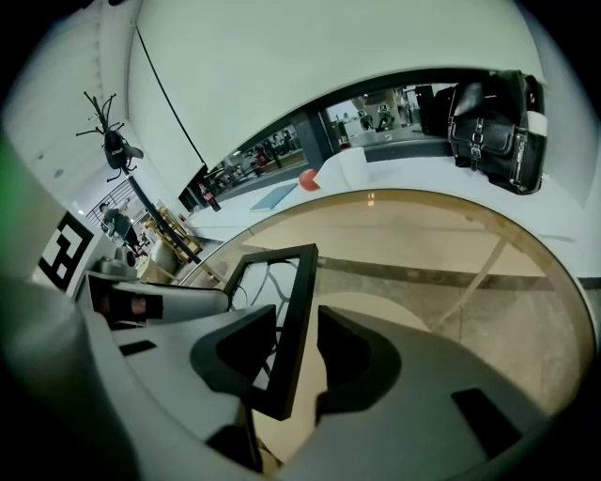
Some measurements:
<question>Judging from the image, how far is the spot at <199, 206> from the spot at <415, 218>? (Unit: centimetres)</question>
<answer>approx. 231.8 cm</answer>
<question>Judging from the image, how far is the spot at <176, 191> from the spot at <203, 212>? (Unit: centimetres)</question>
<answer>approx. 88.1 cm</answer>
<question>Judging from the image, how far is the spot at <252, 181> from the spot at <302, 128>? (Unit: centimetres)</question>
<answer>approx. 64.4 cm</answer>
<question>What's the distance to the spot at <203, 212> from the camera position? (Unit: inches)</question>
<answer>approx. 58.6 in</answer>
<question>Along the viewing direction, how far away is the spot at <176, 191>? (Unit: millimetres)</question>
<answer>approx. 1711 mm</answer>
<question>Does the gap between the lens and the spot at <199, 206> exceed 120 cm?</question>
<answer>yes</answer>
